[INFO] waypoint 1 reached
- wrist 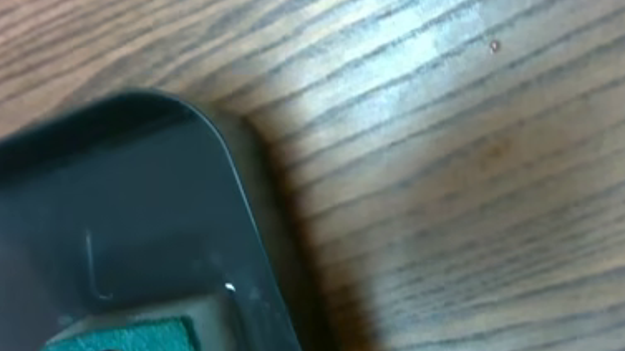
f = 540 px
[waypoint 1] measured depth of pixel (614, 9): 15 cm.
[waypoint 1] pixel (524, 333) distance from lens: 17 cm.
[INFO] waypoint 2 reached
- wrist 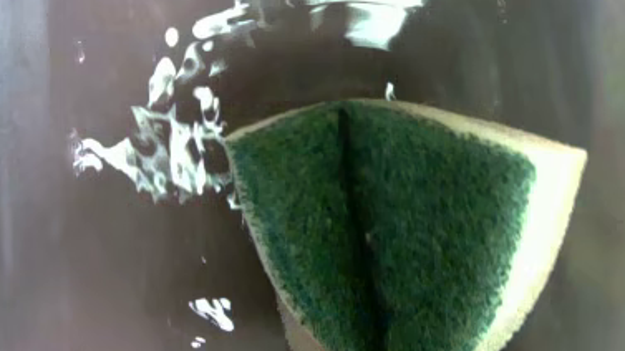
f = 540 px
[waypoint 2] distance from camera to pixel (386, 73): 10 cm.
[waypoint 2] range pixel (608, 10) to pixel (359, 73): 5 cm.
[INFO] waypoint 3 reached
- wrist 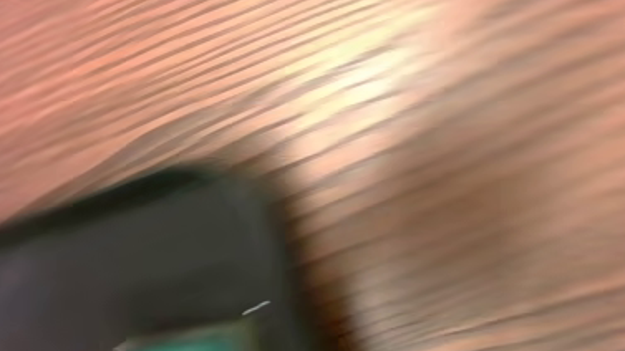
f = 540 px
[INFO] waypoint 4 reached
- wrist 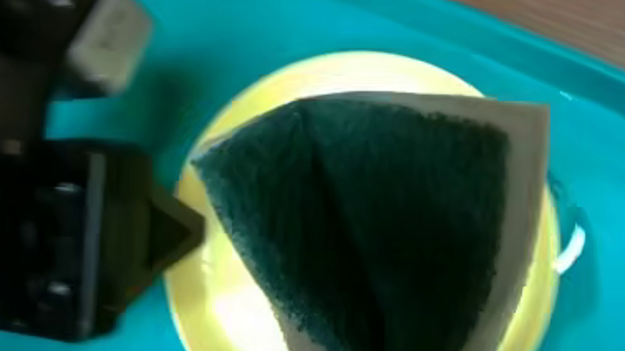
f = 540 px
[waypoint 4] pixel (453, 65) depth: 27 cm.
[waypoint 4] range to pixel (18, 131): 20 cm.
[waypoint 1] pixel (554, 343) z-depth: 17 cm.
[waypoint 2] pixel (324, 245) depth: 8 cm.
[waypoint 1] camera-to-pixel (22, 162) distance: 20 cm.
